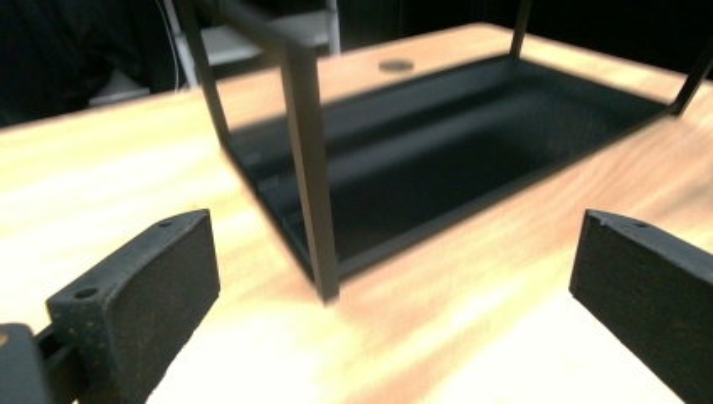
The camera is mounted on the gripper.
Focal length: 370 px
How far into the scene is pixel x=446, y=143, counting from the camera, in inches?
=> 15.2 in, roughly.
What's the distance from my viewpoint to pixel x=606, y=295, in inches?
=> Pixel x=606, y=295 sits about 3.3 in away.
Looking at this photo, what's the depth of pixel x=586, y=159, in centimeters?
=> I'd estimate 36.9 cm.
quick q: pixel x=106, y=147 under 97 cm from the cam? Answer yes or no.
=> yes
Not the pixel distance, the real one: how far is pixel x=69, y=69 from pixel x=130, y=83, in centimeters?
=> It's about 20.6 cm.
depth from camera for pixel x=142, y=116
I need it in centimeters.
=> 50.0 cm or so.
